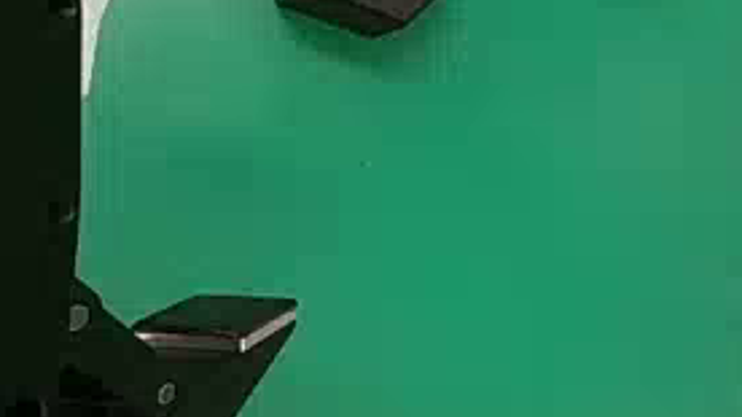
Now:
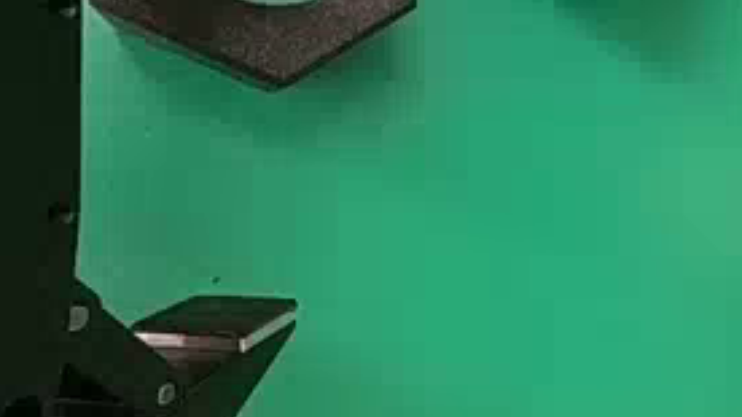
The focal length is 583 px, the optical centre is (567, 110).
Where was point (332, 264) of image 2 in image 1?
[426, 147]
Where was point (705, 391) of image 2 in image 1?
[672, 217]
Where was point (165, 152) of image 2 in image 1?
[318, 83]
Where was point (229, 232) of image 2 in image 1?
[363, 131]
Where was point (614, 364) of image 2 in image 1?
[609, 201]
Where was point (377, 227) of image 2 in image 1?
[449, 120]
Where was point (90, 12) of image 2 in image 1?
out of view
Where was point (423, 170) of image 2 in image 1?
[470, 80]
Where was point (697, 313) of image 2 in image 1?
[659, 163]
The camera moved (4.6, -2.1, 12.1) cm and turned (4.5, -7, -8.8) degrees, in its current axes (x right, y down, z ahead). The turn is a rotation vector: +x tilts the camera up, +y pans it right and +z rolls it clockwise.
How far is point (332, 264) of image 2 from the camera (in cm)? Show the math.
Same point in image 1: (426, 147)
Lens distortion: small
With the camera's turn undone = (426, 147) rotated by (-4.5, 7, 8.8) degrees = (491, 175)
Parallax in x = 491 - 332 = 159 px
Pixels from centre = 491 - 567 = -76 px
Depth = (focal length * move right - pixels from centre * move ahead) / parallax = (583 * 4.6 - (-76) * 12.1) / 159 = (2681.8 - (-919.6)) / 159 = 3601.4 / 159 = 22.7 cm
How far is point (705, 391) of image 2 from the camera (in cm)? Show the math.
Same point in image 1: (672, 217)
Lens distortion: small
With the camera's turn undone = (672, 217) rotated by (-4.5, 7, 8.8) degrees = (728, 290)
Parallax in y = 290 - 391 = -101 px
Pixels from centre = 290 - 110 = 180 px
Depth = (focal length * move down - pixels from centre * move ahead) / parallax = (583 * (-2.1) - 180 * 12.1) / (-101) = (-1224.3 - 2178) / (-101) = -3402.3 / (-101) = 33.7 cm
